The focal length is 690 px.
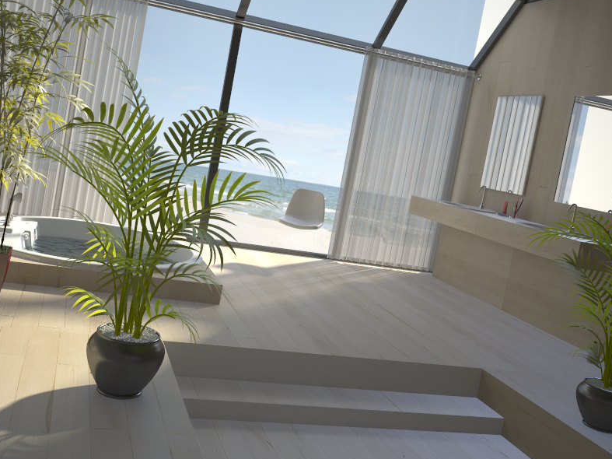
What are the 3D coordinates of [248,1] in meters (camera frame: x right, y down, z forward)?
(-0.51, -2.04, 6.04)

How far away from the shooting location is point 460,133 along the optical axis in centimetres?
695

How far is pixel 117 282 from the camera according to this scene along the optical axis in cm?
409

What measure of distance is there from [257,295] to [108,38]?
106 inches

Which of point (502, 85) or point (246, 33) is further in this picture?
point (246, 33)

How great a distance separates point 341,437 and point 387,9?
48.3 feet

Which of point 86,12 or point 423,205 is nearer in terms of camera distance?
point 86,12

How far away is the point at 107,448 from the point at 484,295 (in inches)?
178

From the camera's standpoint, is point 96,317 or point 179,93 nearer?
point 96,317

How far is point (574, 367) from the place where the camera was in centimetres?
445

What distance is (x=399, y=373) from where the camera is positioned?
386 cm

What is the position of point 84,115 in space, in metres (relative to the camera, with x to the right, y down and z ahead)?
(-1.92, -0.98, 5.84)

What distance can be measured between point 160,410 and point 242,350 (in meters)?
0.96

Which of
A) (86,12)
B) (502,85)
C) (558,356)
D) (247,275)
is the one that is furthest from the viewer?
(502,85)

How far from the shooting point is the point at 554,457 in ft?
11.2

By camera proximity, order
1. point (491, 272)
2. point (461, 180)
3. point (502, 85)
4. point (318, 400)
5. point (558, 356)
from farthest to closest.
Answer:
1. point (461, 180)
2. point (502, 85)
3. point (491, 272)
4. point (558, 356)
5. point (318, 400)

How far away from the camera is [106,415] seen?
2.48 meters

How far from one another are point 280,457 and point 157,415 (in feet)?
2.30

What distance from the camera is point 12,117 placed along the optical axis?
10.5ft

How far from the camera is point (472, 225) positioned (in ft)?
18.9

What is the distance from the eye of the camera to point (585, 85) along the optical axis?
215 inches

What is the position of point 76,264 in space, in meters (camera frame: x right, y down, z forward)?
(-1.35, 0.21, 4.03)

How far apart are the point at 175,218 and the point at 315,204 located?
379cm
